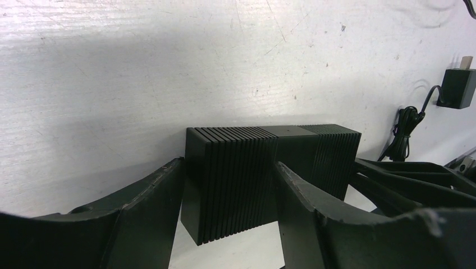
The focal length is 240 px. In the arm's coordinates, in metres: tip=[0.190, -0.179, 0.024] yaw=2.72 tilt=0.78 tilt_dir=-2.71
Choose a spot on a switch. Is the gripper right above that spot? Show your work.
Switch: at (241, 147)
Where the gripper would land: (228, 165)
Gap right in the picture ≈ 0.004 m
Gap up in the picture ≈ 0.014 m
Picture right, in the arm's axes = (cos(yaw), sin(yaw)) = (cos(2.72), sin(2.72)) = (-0.912, 0.409)
Picture up, in the arm's axes = (-sin(yaw), cos(yaw)) = (-0.409, -0.912)
Move = gap right × picture right + gap up × picture up = 0.004 × (-0.912, 0.409) + 0.014 × (-0.409, -0.912) = (-0.009, -0.011) m
Target = tip + move = (0.190, -0.179) + (-0.009, -0.011) = (0.181, -0.190) m
Distance to move = √((-0.009)² + (-0.011)²) = 0.014 m
Lined up (within 0.02 m)? 0.014 < 0.02, so yes
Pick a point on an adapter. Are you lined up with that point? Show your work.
Adapter: at (457, 88)
Where the gripper would land: (228, 165)
Gap right in the picture ≈ 0.339 m
Gap up in the picture ≈ 0.025 m
Picture right, in the arm's axes = (cos(yaw), sin(yaw)) = (cos(2.72), sin(2.72)) = (-0.912, 0.409)
Picture up, in the arm's axes = (-sin(yaw), cos(yaw)) = (-0.409, -0.912)
Move = gap right × picture right + gap up × picture up = 0.339 × (-0.912, 0.409) + 0.025 × (-0.409, -0.912) = (-0.319, 0.116) m
Target = tip + move = (0.190, -0.179) + (-0.319, 0.116) = (-0.129, -0.063) m
Distance to move = √((-0.319)² + 0.116²) = 0.339 m
Lined up (within 0.02 m)? 0.339 ≥ 0.02, so no
